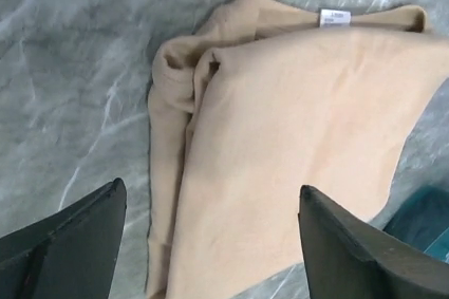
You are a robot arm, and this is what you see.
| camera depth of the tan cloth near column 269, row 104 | 22.9cm |
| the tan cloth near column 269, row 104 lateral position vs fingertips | 2.8cm to the right |
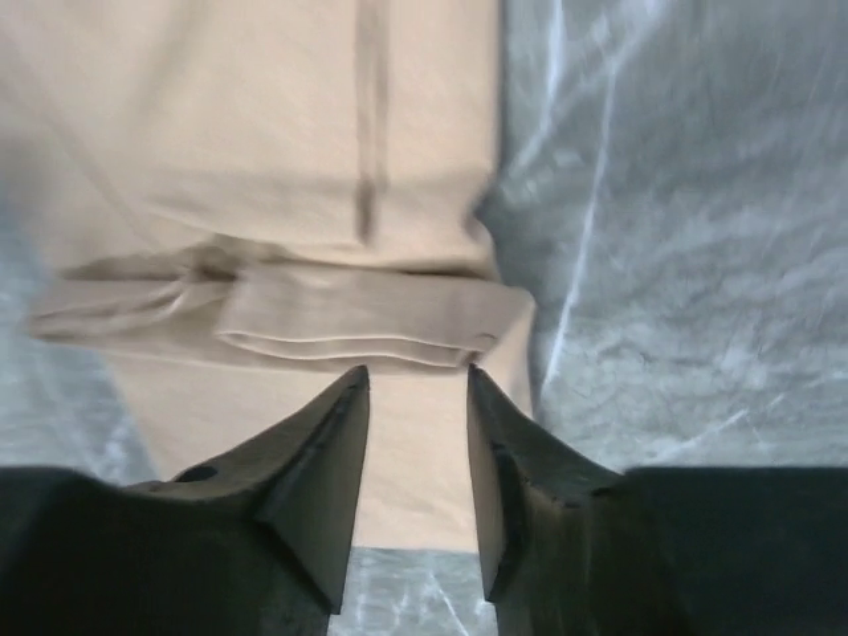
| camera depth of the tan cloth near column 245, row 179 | 21.6cm |
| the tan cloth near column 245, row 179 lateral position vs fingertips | 7.4cm to the left |
